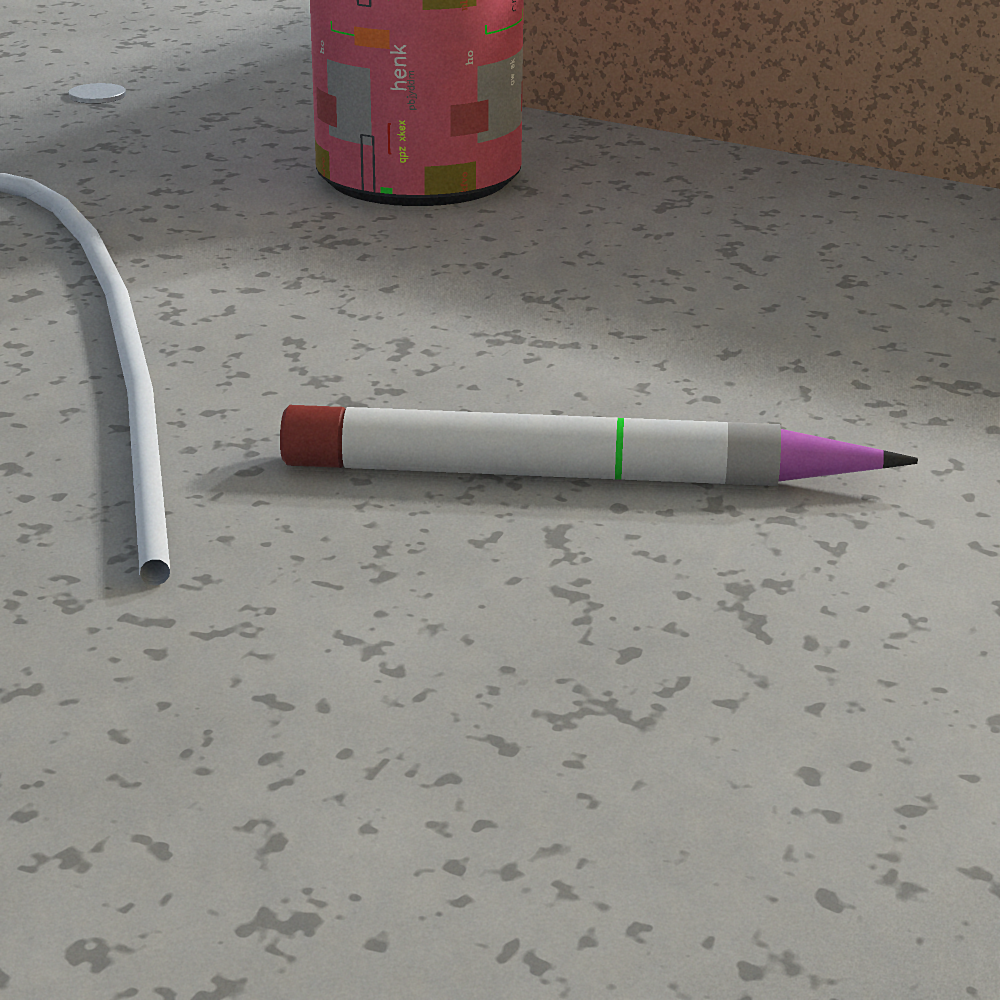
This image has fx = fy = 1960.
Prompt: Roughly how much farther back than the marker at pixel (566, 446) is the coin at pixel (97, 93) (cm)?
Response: 28.0

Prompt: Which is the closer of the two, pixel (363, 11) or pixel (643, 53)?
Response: pixel (363, 11)

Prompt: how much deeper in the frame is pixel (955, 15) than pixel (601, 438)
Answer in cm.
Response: 18.2

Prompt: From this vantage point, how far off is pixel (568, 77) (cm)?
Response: 69.5

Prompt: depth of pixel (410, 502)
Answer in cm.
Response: 43.0

